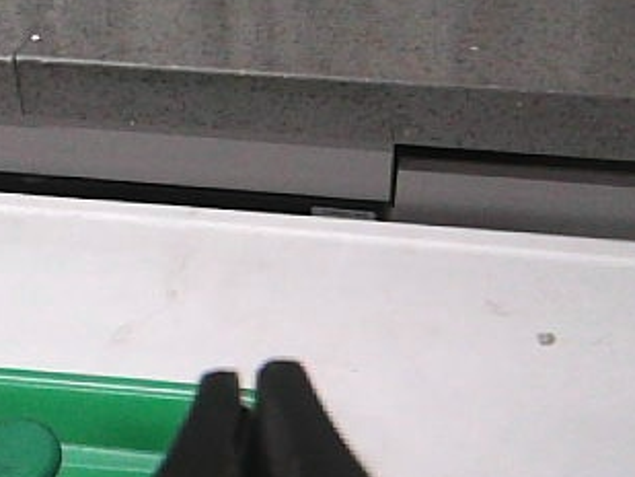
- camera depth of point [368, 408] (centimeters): 49.4
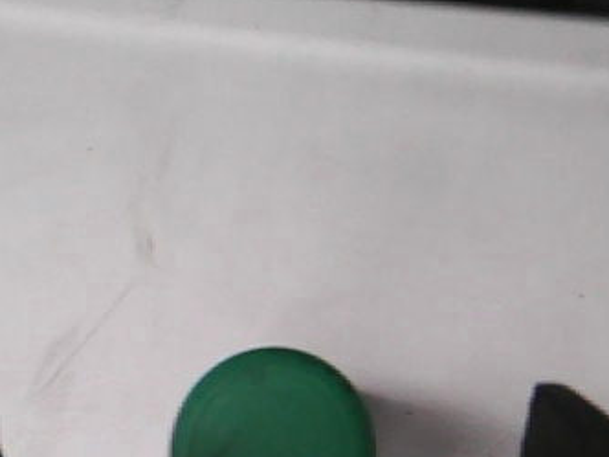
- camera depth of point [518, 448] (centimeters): 24.0
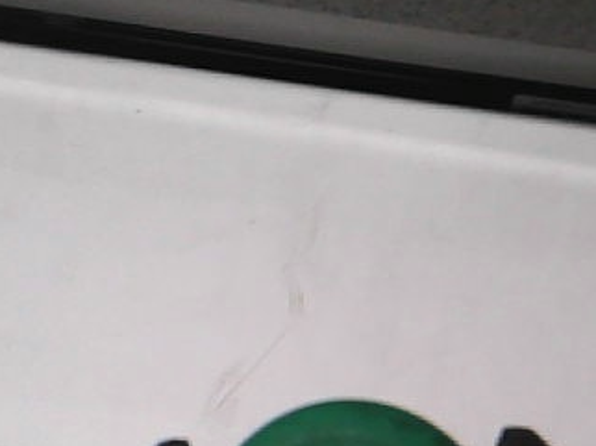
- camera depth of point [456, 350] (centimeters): 30.7
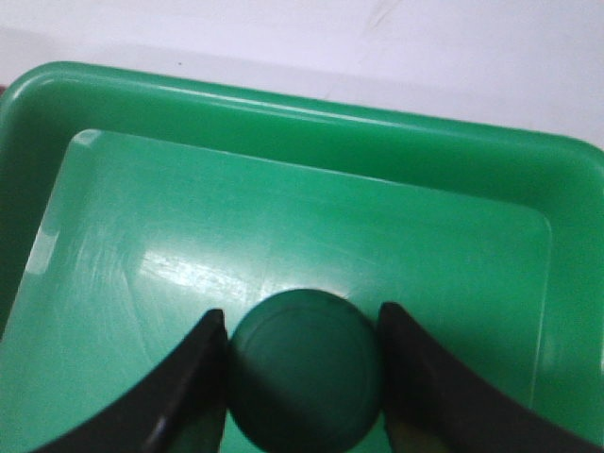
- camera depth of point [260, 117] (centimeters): 18.7
